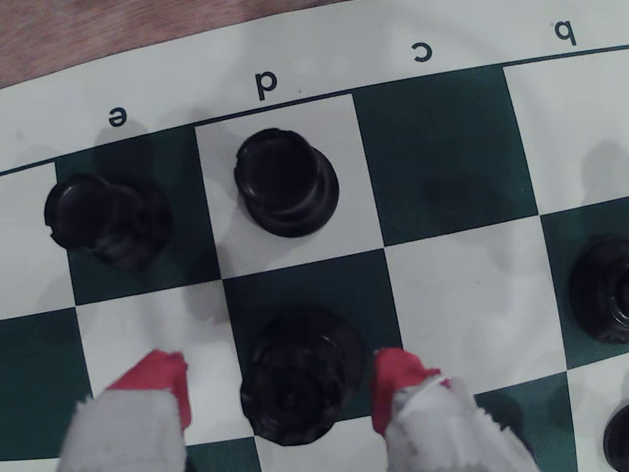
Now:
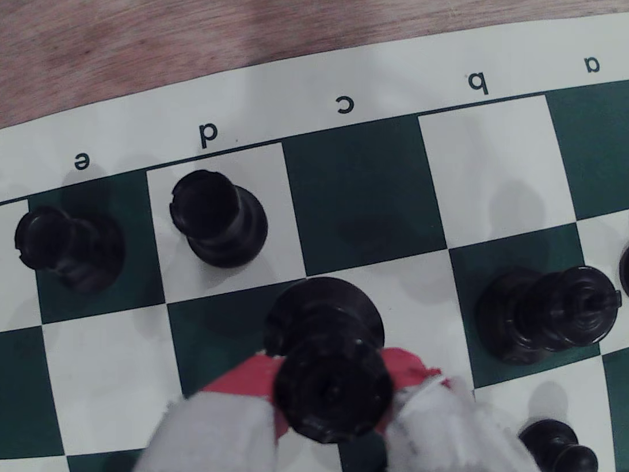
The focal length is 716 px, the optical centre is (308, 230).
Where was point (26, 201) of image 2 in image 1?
[52, 164]
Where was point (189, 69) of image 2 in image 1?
[242, 10]
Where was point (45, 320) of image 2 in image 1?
[79, 300]
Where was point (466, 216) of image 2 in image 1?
[558, 180]
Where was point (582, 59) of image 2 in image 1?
out of view
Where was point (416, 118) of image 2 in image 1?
[500, 69]
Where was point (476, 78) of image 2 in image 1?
[563, 27]
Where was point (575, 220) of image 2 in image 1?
out of view
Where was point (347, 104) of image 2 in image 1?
[424, 51]
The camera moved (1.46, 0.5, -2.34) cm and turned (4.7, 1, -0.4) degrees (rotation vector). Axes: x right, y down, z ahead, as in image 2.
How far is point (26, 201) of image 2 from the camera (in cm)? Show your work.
Match in image 1: (52, 164)
Lens distortion: too large to triangulate
Estimated depth ~ 18.9 cm
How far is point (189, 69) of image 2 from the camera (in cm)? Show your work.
Match in image 1: (242, 10)
Lens distortion: too large to triangulate
Estimated depth ~ 19.4 cm
